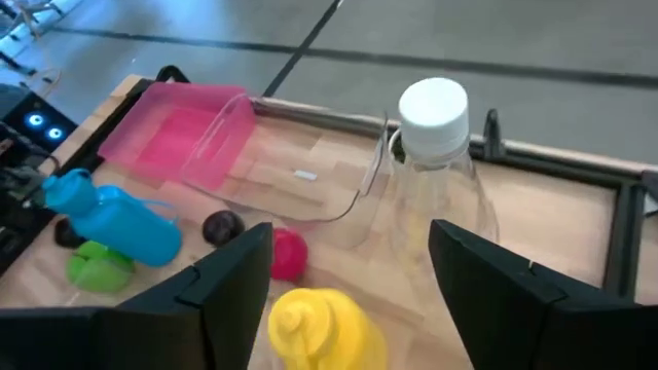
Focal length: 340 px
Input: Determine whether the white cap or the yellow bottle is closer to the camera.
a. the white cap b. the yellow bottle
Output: a.
